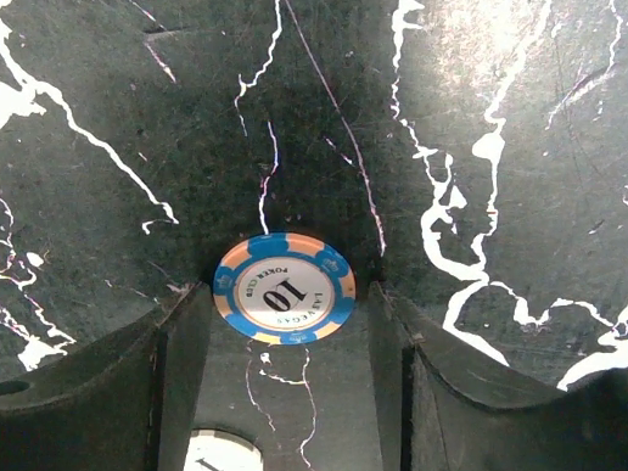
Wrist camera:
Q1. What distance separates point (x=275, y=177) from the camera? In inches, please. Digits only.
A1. 5.1

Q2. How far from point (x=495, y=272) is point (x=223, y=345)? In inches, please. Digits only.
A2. 3.3

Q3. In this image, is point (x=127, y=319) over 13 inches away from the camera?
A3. no

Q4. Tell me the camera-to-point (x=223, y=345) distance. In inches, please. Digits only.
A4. 6.5

